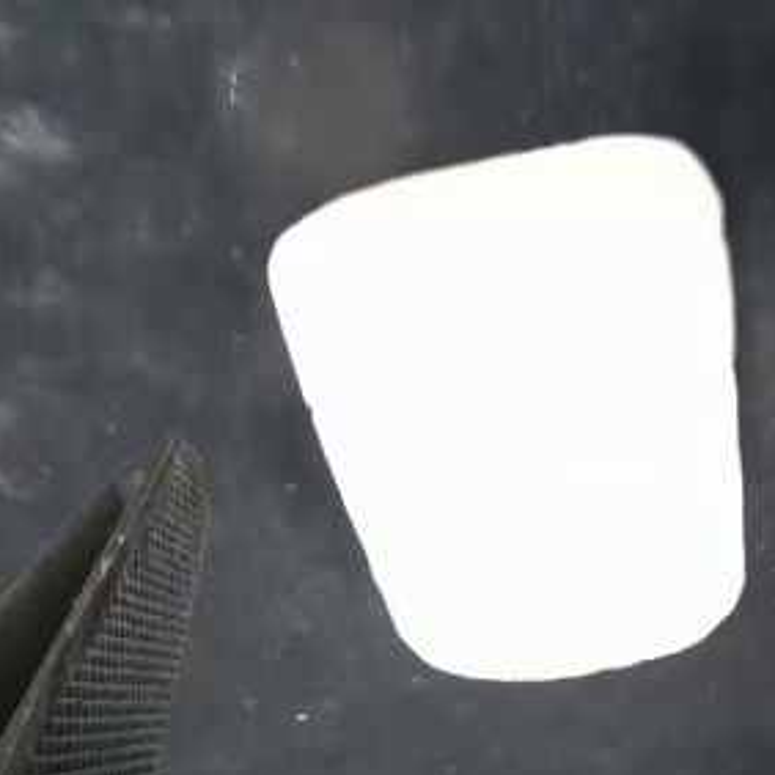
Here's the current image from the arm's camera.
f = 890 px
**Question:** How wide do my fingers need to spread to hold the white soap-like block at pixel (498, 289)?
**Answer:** 6.1 centimetres or so.

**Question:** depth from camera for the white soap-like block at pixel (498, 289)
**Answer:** It's 11.9 centimetres away.

